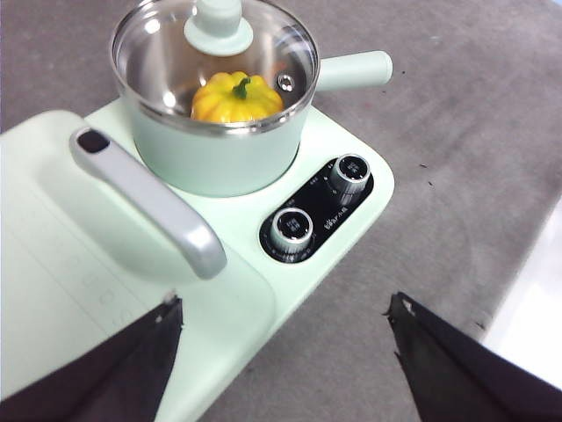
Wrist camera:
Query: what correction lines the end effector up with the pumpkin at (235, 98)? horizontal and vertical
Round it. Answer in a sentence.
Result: Adjust 4 cm to the left and 4 cm up.
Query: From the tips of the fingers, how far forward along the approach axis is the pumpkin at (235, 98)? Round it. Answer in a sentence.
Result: It's 23 cm.
